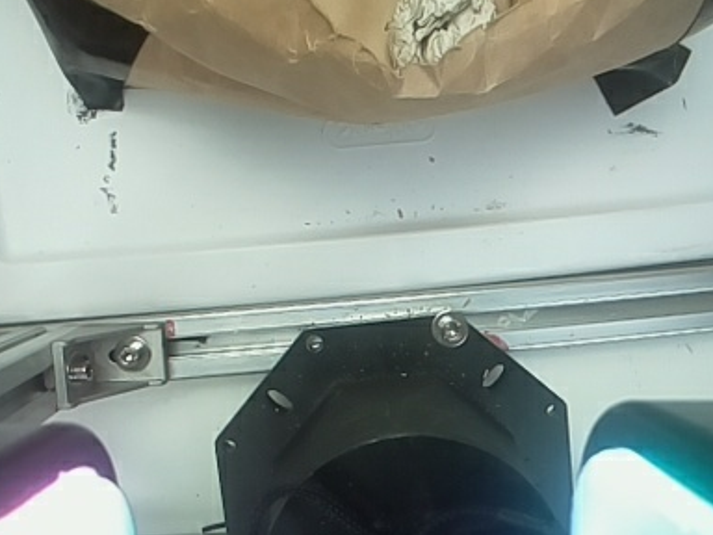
Question: Find the distance between the aluminium rail at (656, 303) and the camera.
Answer: Roughly 11.7 in.

Question: So how far away from us is the point at (504, 313) in this picture?
Answer: Roughly 11.7 in.

Question: please estimate depth for the spot at (442, 6)
Answer: Roughly 10.5 in.

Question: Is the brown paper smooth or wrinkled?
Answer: Wrinkled

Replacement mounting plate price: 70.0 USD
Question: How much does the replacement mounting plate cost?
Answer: The replacement mounting plate costs 70.0 USD.

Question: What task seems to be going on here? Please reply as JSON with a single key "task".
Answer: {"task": "possibly reaching toward a brown paper bag or its contents"}

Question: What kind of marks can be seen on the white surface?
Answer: It has scattered dark scuffs and specks on it.

